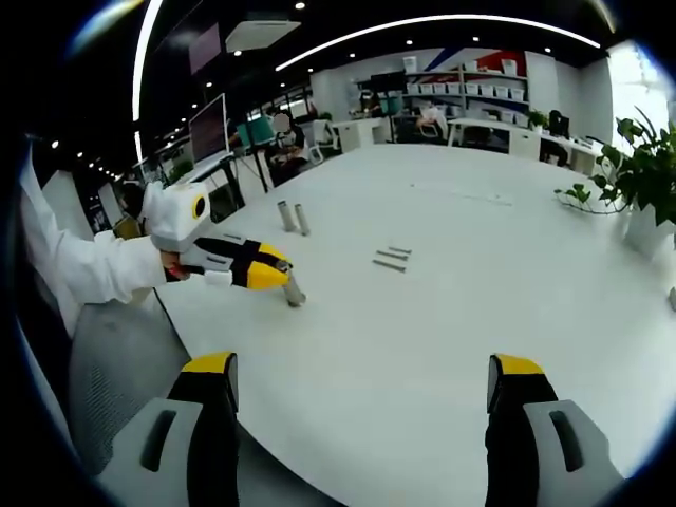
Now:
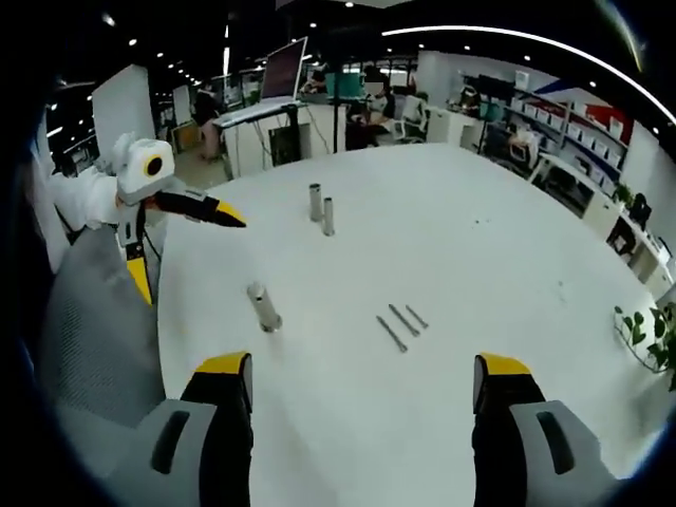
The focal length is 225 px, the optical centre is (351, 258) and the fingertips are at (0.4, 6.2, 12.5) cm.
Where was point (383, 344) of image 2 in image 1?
[385, 274]
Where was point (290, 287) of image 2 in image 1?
[298, 274]
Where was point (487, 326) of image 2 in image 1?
[455, 239]
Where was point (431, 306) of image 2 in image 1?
[407, 240]
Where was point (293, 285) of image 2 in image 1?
[298, 272]
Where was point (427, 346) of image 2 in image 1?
[418, 265]
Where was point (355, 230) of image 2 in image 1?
[325, 224]
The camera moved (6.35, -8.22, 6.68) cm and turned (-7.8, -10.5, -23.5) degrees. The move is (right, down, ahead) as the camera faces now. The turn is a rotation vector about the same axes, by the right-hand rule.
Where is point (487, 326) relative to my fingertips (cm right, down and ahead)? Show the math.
Match in image 1: (455, 239)
Lens distortion: too large to triangulate
Depth by eye ≈ 23.9 cm
Right of the camera ≈ 17.4 cm
Down from the camera ≈ 8.7 cm
From the fingertips = (right, down, depth) − fingertips = (17.4, 8.7, 23.9) − (0.4, 6.2, 12.5) = (17.0, 2.5, 11.4) cm
Between the fingers? no
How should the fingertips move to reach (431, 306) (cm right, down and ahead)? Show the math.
Match in image 1: (407, 240)
Lens distortion: small
Corrected for the turn = (407, 240) rotated by (7.8, 10.5, 23.5) degrees = (463, 242)
Parallax in y = 242 − 306 = -64 px
Pixels from centre = 242 − 258 = -16 px
Depth = (focal length × move down − pixels from centre × move ahead) / parallax = (225 × (-8.22) − (-16) × 6.68) / (-64) = (-1849.5 − (-106.88)) / (-64) = -1742.62 / (-64) = 27.2 cm
Right of the camera ≈ 10.3 cm
Down from the camera ≈ 6.2 cm
From the fingertips = (right, down, depth) − fingertips = (10.3, 6.2, 27.2) − (0.4, 6.2, 12.5) = (9.9, 0.0, 14.7) cm
Between the fingers? no
